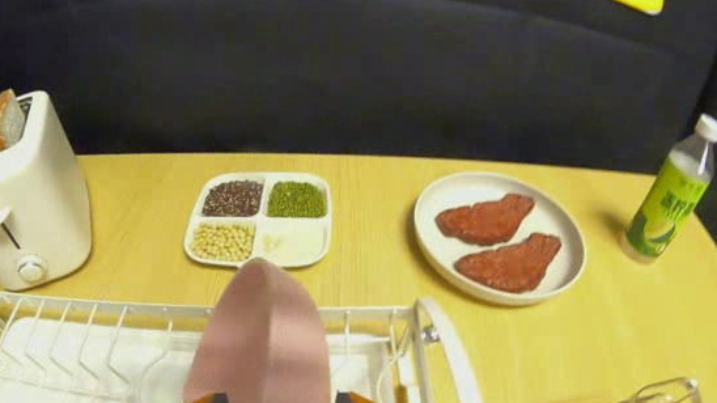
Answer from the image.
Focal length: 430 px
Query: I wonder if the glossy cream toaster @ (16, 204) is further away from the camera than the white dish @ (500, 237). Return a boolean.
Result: False
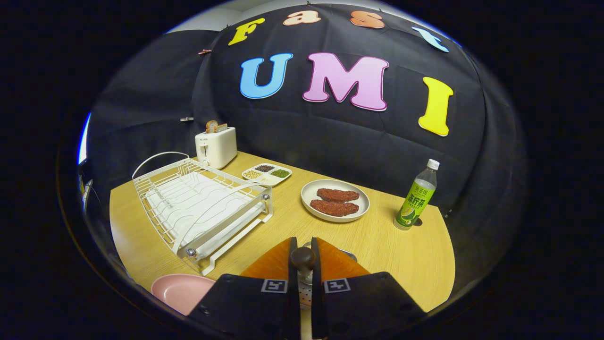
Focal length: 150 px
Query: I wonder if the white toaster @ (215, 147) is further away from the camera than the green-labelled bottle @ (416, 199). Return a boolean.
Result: True
